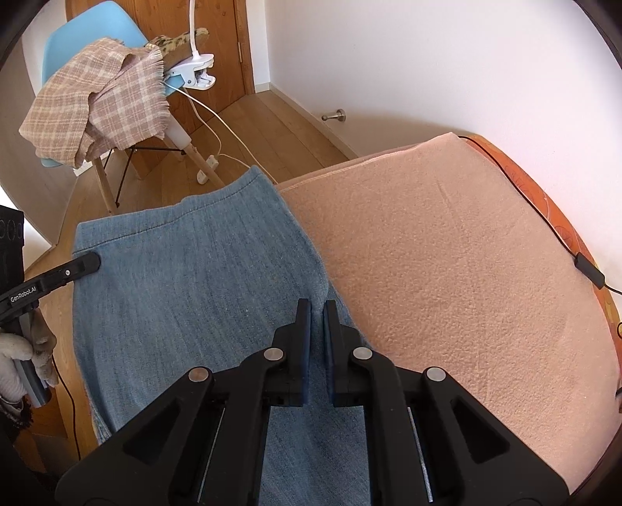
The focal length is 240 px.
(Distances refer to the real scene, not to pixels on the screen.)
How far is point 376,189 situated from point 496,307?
15.9 cm

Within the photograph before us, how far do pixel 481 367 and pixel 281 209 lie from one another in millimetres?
202

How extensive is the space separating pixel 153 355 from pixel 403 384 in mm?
156

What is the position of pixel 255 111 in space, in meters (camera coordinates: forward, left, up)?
(1.016, 0.282, 0.663)

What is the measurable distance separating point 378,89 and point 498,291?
0.54 metres

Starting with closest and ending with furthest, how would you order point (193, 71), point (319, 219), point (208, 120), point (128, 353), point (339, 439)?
1. point (339, 439)
2. point (128, 353)
3. point (319, 219)
4. point (193, 71)
5. point (208, 120)

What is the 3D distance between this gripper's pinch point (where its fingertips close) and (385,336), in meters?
0.06

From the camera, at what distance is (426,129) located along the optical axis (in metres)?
0.43

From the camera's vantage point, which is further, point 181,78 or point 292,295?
point 181,78

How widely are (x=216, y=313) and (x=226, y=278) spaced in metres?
0.03

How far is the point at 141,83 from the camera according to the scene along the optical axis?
9.90 inches

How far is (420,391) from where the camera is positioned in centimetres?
6.3

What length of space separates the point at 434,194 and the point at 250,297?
204mm

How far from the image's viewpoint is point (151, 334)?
13.5 centimetres

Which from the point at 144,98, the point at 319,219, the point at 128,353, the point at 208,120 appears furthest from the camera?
the point at 208,120

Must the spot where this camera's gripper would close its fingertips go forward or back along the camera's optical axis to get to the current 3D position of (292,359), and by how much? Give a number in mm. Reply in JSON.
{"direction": "back", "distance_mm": 52}

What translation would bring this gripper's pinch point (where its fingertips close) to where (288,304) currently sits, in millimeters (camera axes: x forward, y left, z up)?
(15, 16, 2)

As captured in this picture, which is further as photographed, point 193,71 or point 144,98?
point 193,71

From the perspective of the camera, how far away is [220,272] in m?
0.16

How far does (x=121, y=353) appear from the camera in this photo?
12.3 cm

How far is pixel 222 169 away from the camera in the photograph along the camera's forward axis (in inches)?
30.66

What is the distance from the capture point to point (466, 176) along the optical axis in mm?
246

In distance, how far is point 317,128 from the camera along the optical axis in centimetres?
87.9

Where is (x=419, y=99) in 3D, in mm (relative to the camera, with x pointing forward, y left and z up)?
(395, -221, 307)

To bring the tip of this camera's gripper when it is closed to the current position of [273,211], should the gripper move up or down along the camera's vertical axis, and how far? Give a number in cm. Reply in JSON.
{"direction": "up", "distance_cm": 6.5}

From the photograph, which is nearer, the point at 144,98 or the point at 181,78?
the point at 144,98

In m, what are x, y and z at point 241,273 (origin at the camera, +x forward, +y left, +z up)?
(0.160, 0.049, -0.018)
